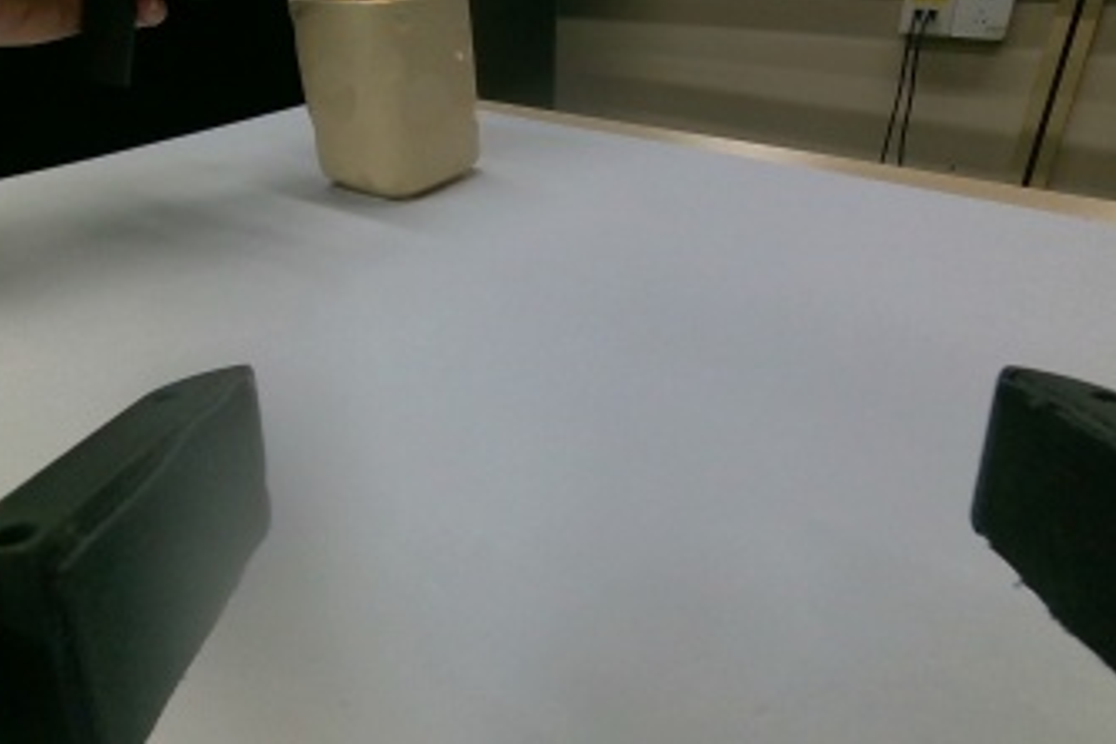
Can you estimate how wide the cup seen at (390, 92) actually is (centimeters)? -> 9.9 centimeters
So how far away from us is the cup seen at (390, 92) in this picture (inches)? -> 15.5 inches
